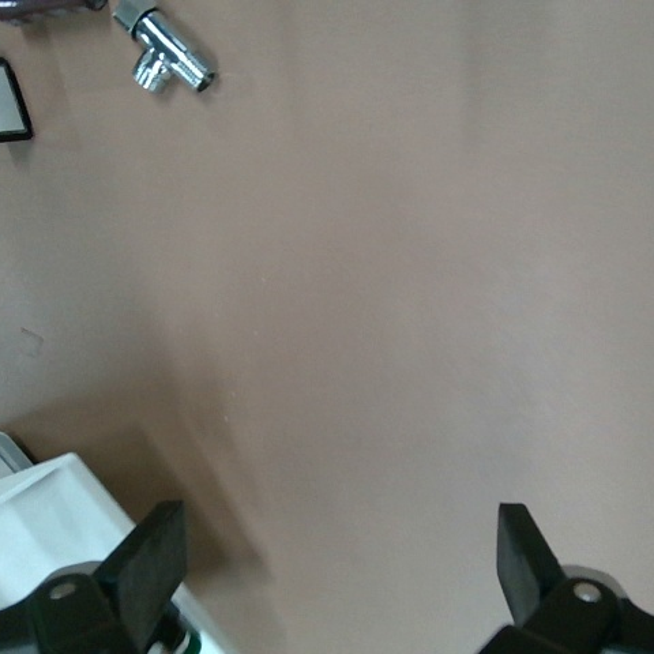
Operator: how much sideways and how much vertical for the gripper to target the chrome fitting near (x=166, y=57)
I need it in centimeters. Answer "unknown" if you can't see it.
Robot: 10.7 cm left and 20.5 cm up
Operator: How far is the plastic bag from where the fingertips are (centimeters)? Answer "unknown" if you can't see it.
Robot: unknown
